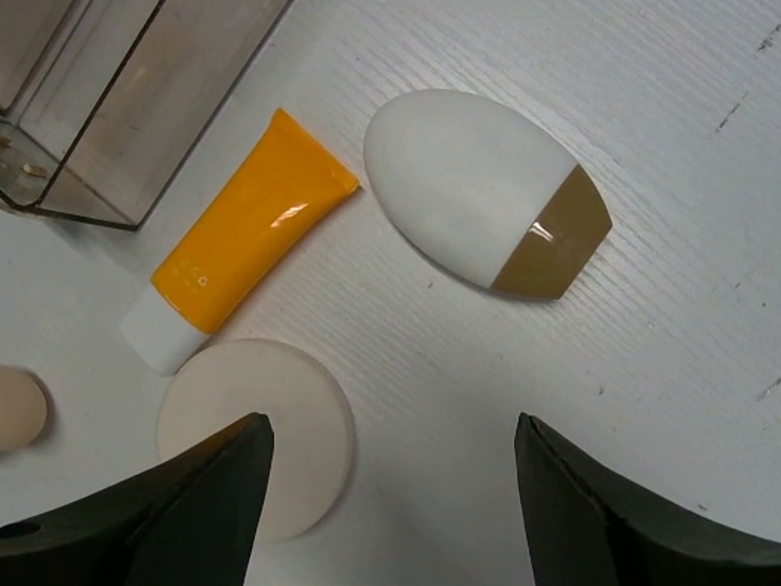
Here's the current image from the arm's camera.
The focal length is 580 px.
Input: Tap the white cap @ (157, 333) on its side nearest the orange white-capped tube. Does it scoot left or right as the camera sees it?
Output: Left
Input: Which way would a fan aimed from the white cap @ (157, 333) at the orange white-capped tube push the air, left or right as seen by the camera?
Output: Right
